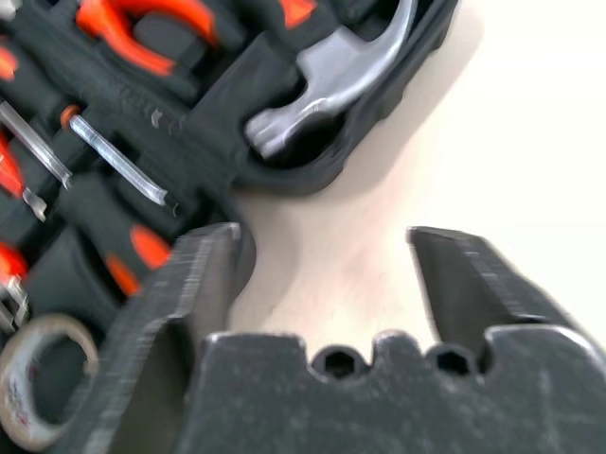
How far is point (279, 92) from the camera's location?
16.6 centimetres

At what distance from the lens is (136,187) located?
17.0cm

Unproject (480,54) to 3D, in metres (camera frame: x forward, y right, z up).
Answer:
(0.183, 0.088, 0.082)

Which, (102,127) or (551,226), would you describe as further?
(102,127)

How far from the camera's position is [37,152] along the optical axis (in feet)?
0.60

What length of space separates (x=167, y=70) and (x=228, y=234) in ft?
0.38

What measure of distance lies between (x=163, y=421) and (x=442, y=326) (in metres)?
0.06

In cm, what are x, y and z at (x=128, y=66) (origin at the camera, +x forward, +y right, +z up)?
(18.3, -8.5, 7.6)

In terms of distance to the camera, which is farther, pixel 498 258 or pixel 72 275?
pixel 72 275

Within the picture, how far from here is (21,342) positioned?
0.15 meters

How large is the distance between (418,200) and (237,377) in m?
0.13

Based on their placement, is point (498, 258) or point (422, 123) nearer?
point (498, 258)

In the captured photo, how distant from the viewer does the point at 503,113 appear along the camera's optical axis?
171 mm

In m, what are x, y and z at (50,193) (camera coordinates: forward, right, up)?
(0.181, -0.122, 0.014)

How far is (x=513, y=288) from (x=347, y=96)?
11.4 centimetres

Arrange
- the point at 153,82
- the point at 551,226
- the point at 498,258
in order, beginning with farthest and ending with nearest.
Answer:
1. the point at 153,82
2. the point at 551,226
3. the point at 498,258

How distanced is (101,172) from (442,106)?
168 mm

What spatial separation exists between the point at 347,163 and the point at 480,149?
0.06 metres

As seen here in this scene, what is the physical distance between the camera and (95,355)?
0.15 metres

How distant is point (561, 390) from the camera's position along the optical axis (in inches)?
2.03

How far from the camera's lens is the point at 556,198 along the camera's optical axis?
0.509 ft

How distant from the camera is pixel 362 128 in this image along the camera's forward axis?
0.16 meters

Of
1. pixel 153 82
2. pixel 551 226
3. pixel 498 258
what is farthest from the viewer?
pixel 153 82
